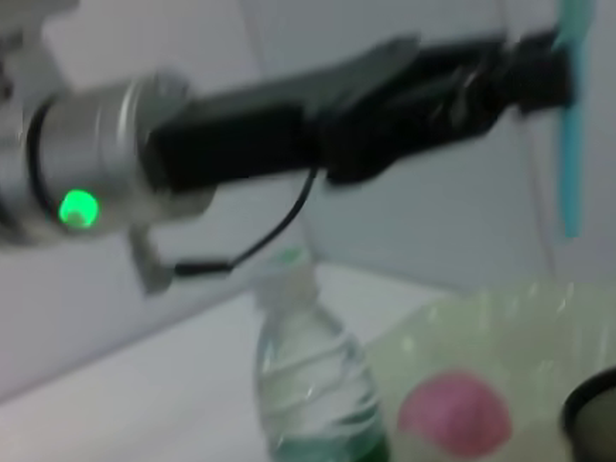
The distance from the camera to the surface at (281,414) is 41 centimeters.
Between the surface at (496,218) and the surface at (611,348), the one closer to the camera is the surface at (611,348).
The camera's distance to the surface at (452,157) comes out to 72 centimeters.
As the crow flies, the surface at (452,157) to the surface at (64,457) is 40 centimeters.
Relative to the camera, the surface at (407,16) sits at a depth of 70 centimeters.
Of the surface at (50,380) and the surface at (64,457), the camera is closer to the surface at (64,457).
